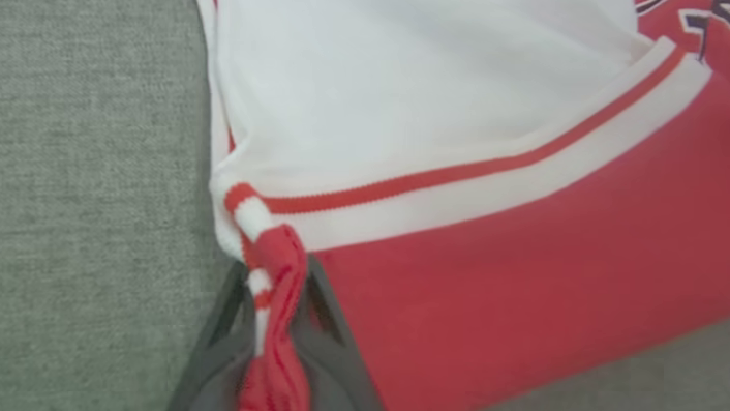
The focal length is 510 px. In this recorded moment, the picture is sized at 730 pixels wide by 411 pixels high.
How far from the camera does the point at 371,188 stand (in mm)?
130

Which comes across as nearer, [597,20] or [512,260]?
[512,260]

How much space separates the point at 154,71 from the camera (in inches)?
5.11

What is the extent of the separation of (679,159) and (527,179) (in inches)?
2.13

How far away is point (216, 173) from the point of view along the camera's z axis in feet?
0.38

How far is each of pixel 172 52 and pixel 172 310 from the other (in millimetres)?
72

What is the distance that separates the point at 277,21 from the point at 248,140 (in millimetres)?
42

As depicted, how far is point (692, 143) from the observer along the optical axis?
0.17 metres

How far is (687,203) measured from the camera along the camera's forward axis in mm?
161

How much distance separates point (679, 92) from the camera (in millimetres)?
181

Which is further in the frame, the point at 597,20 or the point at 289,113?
the point at 597,20

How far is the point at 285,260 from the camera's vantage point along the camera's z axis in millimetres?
96

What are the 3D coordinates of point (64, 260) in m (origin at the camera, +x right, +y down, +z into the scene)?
(-0.065, 0.011, 0.100)

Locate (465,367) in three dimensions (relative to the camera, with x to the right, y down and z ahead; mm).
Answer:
(23, 37, 119)

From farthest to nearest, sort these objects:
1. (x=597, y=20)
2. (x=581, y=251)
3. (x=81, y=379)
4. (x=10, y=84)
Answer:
(x=597, y=20) > (x=581, y=251) > (x=10, y=84) > (x=81, y=379)

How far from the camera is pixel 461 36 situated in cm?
16.1

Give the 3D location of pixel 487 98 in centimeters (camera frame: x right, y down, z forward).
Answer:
(3.4, -3.0, 15.6)

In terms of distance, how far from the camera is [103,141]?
0.12 m

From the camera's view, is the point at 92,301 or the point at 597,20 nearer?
the point at 92,301

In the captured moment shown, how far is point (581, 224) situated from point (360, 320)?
6.9 cm

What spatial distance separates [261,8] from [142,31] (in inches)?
1.34

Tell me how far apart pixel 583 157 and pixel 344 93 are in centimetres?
7.1

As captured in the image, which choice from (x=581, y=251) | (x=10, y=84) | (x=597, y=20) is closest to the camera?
(x=10, y=84)
